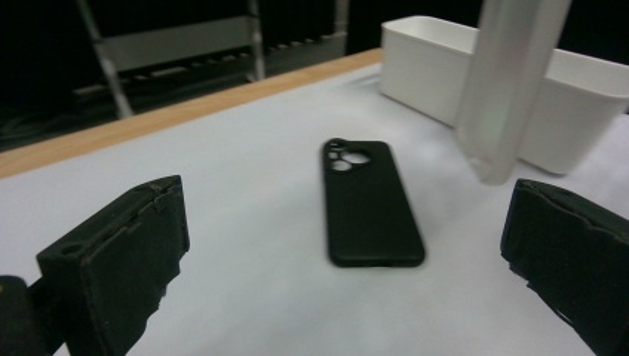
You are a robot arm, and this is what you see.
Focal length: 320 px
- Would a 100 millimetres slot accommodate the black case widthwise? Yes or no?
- Yes.
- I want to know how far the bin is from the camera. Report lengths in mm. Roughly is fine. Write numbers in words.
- Two hundred ninety-two millimetres.
